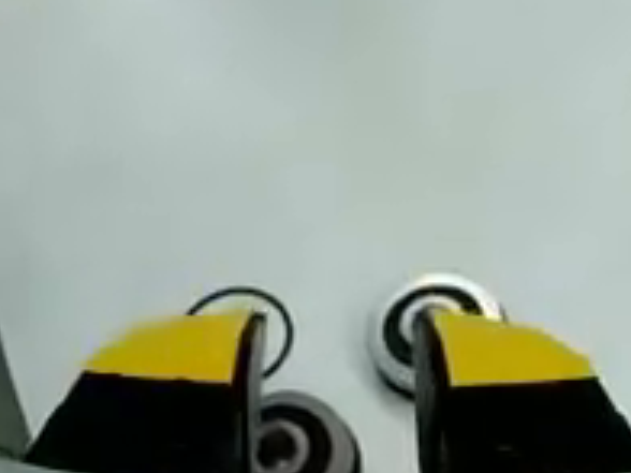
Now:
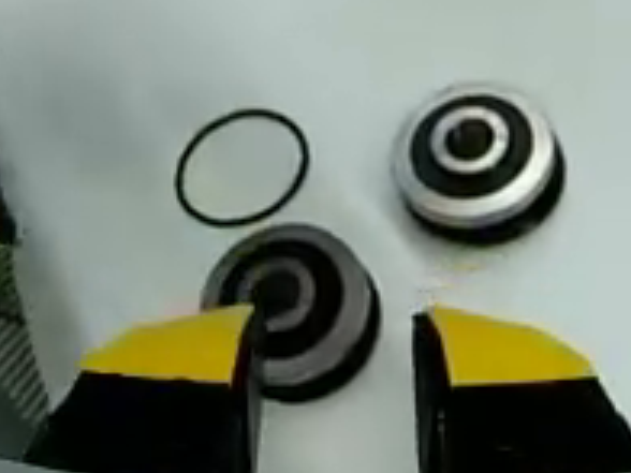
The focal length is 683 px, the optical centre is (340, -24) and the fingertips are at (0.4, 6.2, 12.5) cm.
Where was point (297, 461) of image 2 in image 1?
out of view
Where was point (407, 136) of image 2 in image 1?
[379, 318]
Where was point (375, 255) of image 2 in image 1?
[356, 418]
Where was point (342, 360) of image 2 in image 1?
out of view
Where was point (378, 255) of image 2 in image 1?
[359, 418]
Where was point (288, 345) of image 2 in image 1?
out of view
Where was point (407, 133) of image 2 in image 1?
[379, 315]
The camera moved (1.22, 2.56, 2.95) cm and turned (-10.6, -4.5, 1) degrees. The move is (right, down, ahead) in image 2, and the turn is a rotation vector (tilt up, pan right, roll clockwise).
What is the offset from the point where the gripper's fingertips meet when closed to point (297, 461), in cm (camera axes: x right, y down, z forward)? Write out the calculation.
Same point in image 1: out of view, so can't triangulate
Depth ~ 13.1 cm
Right of the camera ~ -1.0 cm
Down from the camera ~ 11.4 cm
From the fingertips = (right, down, depth) - fingertips = (-1.0, 11.4, 13.1) - (0.4, 6.2, 12.5) = (-1.4, 5.2, 0.6) cm
If I closed now, would that point be between the fingertips? no
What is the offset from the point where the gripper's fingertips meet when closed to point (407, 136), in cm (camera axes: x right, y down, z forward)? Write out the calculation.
Same point in image 1: (379, 318)
Lens distortion: too large to triangulate
Depth ~ 17.4 cm
Right of the camera = (x - centre x) * depth / focal length = (407 - 340) * 17.4 / 683 = 1.7 cm
Down from the camera = (y - centre y) * depth / focal length = (136 - (-24)) * 17.4 / 683 = 4.1 cm
From the fingertips = (right, down, depth) - fingertips = (1.7, 4.1, 17.4) - (0.4, 6.2, 12.5) = (1.3, -2.1, 4.9) cm
If I closed now, would that point be between the fingertips? no
